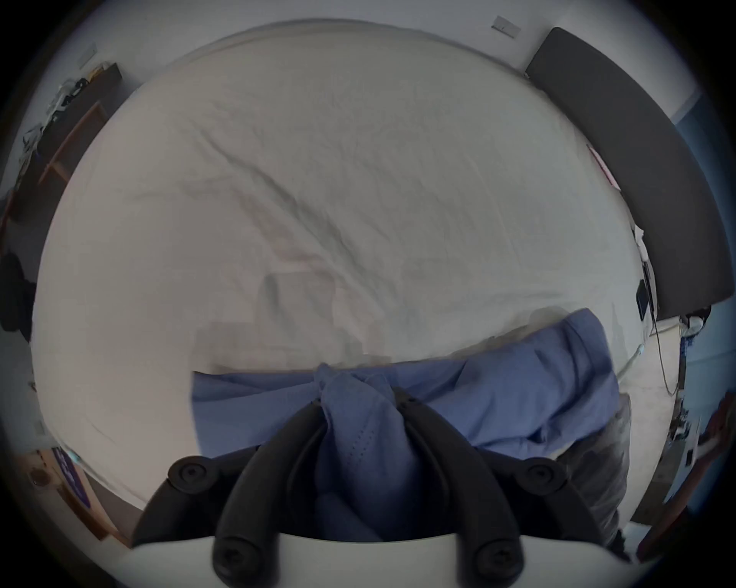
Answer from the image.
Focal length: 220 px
Prompt: In this picture, how far from the camera is the spot at pixel (418, 209)? Measure in millimetres.
Response: 184

Prompt: Is the spot at pixel (248, 126) more than 100 mm from where the picture was taken? Return a boolean.
Response: true

Prompt: the depth at the spot at pixel (294, 196)? Measure in millimetres.
Response: 170

Prompt: Depth-wise, which is further back, the spot at pixel (324, 234) or the spot at pixel (477, 118)?
Response: spot at pixel (477, 118)

